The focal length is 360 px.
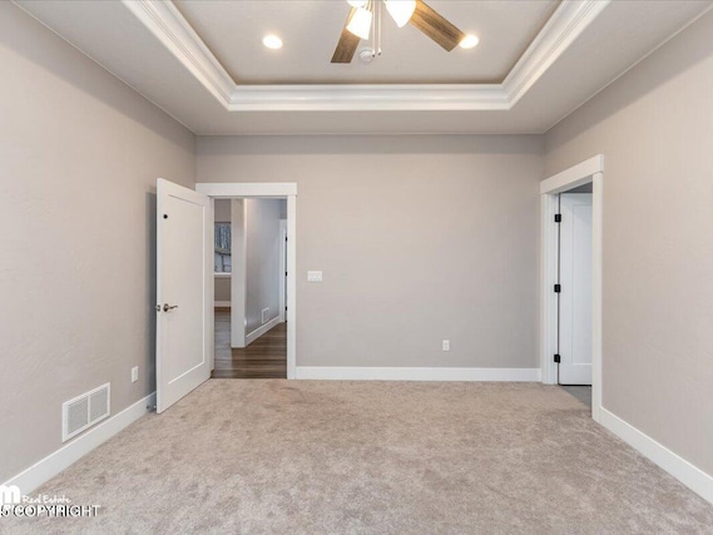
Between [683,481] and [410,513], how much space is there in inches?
64.5

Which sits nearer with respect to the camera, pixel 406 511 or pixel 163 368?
pixel 406 511

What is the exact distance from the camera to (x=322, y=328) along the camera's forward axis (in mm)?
3872

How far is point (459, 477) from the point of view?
2096mm

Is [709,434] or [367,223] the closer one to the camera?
[709,434]

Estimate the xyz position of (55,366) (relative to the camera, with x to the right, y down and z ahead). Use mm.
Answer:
(-1815, 598, 2193)

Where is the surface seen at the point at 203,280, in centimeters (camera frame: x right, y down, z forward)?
(-158, 13, 373)

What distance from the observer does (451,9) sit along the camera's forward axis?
7.18 feet

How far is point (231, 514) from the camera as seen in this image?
1.83 metres

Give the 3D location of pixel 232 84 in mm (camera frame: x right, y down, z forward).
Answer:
(-1061, -1570, 3082)

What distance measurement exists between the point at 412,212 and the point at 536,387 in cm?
219

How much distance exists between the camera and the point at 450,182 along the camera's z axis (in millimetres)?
3793

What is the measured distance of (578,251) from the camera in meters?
3.63

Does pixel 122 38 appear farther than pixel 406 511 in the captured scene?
Yes

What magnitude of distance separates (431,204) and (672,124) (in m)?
2.01

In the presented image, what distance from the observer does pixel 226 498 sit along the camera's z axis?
76.8 inches

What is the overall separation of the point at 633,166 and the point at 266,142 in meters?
3.29

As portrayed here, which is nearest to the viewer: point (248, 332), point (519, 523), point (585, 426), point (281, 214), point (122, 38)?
point (519, 523)

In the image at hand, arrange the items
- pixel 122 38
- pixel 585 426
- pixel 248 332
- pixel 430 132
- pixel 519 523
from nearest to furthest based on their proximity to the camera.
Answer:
pixel 519 523, pixel 122 38, pixel 585 426, pixel 430 132, pixel 248 332

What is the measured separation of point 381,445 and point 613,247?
2275 millimetres

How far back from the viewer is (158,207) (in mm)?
2963

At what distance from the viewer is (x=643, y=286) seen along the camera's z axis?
2387mm

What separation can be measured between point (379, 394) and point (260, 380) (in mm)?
1320
